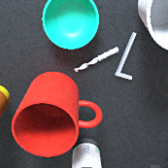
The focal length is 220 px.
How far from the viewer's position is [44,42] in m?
0.35

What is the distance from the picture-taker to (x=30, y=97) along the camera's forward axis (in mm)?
289

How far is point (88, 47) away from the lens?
357 millimetres

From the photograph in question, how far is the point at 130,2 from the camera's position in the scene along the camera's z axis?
333mm

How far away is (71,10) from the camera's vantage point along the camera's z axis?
0.33 m

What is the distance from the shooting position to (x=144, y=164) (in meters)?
0.45

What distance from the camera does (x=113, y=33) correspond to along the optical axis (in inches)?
13.75

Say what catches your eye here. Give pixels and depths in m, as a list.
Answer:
- hex key (124, 58): 0.358 m
- mug (50, 120): 0.388 m
- bowl (70, 18): 0.336 m

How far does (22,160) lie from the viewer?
0.45 m
